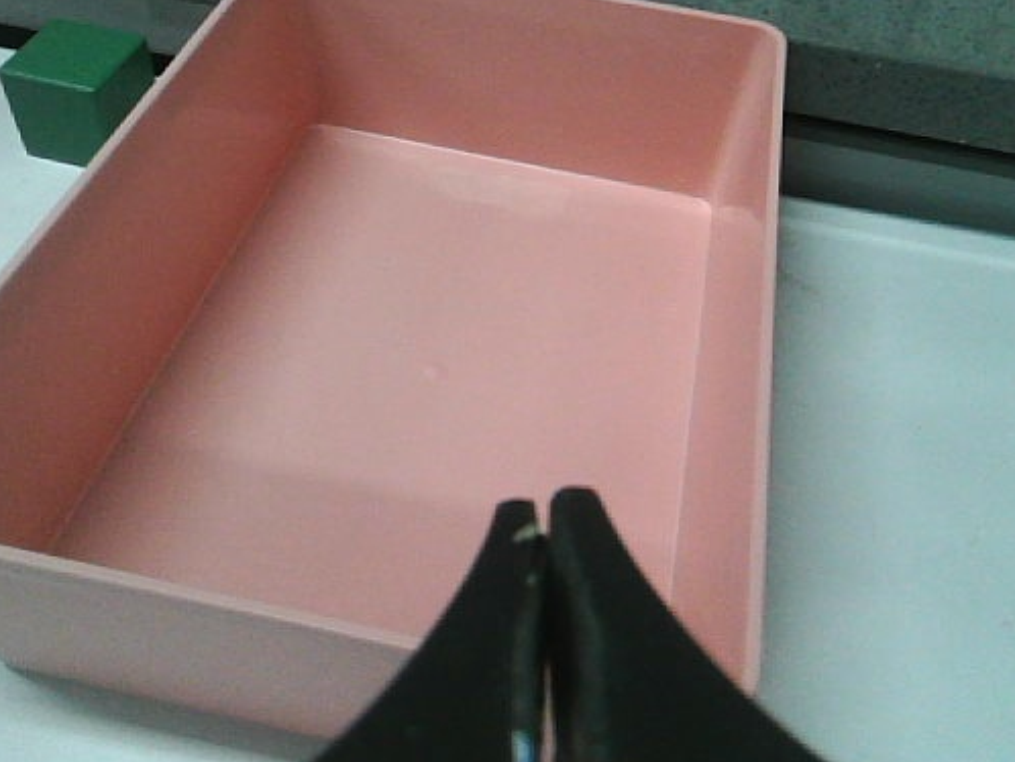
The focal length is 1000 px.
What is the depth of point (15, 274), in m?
0.311
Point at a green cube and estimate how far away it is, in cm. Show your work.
Pixel: (74, 90)
Endpoints: (22, 141), (114, 30)
Apparent size = sqrt((114 - 22)^2 + (141 - 30)^2) = 144 px
Actual size: about 7.0 cm
Distance = focal length * actual size / apparent size = 1000 * 7.0 / 144 = 48.6 cm
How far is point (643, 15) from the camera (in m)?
0.459
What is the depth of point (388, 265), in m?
0.466
